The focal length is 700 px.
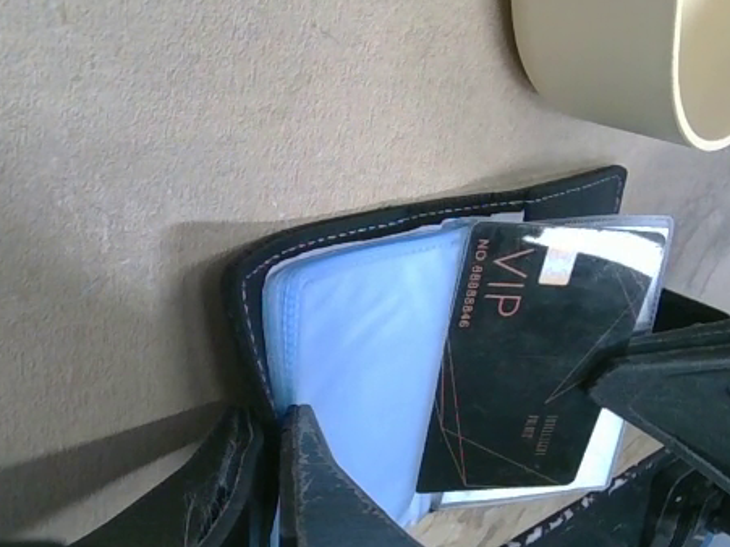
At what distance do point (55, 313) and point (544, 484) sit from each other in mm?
159

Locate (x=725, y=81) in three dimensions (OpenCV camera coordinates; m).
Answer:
(0.093, -0.049, 0.189)

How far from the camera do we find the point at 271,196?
138 millimetres

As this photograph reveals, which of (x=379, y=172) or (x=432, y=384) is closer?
(x=379, y=172)

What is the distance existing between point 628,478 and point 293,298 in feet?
0.86

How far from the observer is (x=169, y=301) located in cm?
13.0

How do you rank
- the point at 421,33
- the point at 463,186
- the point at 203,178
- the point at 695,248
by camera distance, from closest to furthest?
the point at 203,178 < the point at 421,33 < the point at 463,186 < the point at 695,248

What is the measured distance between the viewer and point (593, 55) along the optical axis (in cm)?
15.1

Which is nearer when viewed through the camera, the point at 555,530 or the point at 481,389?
the point at 481,389

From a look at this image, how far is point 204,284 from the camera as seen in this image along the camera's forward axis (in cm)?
13.4

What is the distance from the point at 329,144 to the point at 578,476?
13.9cm

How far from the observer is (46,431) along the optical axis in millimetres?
121

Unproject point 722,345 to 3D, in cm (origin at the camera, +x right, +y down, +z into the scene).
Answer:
(9.7, 2.0, 19.5)

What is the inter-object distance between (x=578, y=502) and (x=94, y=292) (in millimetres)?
262

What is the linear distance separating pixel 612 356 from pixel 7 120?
0.552 ft

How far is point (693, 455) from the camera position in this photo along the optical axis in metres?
0.20

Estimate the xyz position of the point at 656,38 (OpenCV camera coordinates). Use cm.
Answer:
(5.5, -4.4, 13.7)

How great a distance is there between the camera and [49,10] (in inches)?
3.89

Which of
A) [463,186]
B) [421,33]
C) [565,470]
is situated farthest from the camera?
[565,470]

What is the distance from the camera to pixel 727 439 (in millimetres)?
199

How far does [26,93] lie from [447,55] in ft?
0.30

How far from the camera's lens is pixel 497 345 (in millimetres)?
189

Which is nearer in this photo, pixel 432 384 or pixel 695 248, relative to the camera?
pixel 432 384
